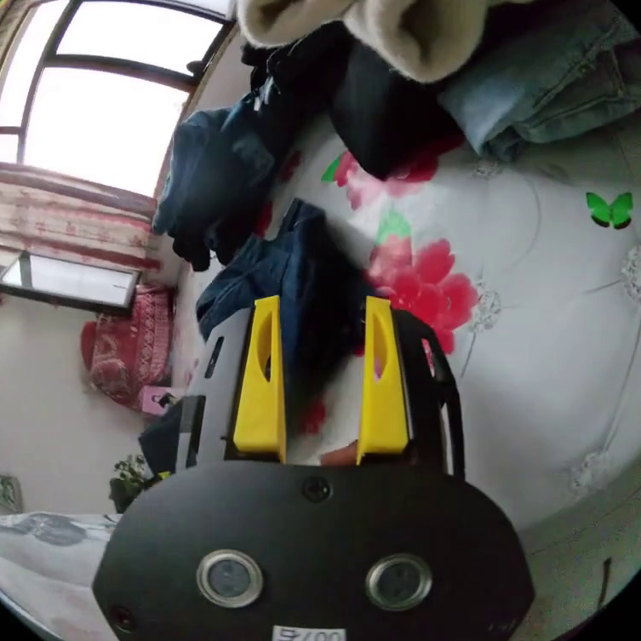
[request] distance from camera to the point at (108, 318) in millimetres? Tell me briefly.
[reply] Approximately 1525 mm.
[request] From the camera, how far is the point at (452, 221) in millimetres? Tell me briefly.
[reply] Roughly 175 mm.
[request] What's the depth of the point at (136, 226) in this frame in millimetres? Tell me briefly.
[reply] 1448 mm or so.
[request] distance from camera to the point at (483, 316) in millimetres? Tell me briefly.
[reply] Close to 151 mm.
[request] What's the camera's distance to the point at (432, 105) in millimetres? Tell me briefly.
[reply] I'd estimate 139 mm.
[request] I want to know how far the point at (129, 143) is from the camera. Answer in millimetres. Tell me briefly.
[reply] Maybe 1159 mm.
[request] Depth reading at the point at (376, 214) in millimetres? Tell me briefly.
[reply] Maybe 241 mm.
[request] I want to know how far the point at (136, 226) is from the point at (483, 316). Answer in millimetres. Tell me briefly.
[reply] I get 2156 mm.
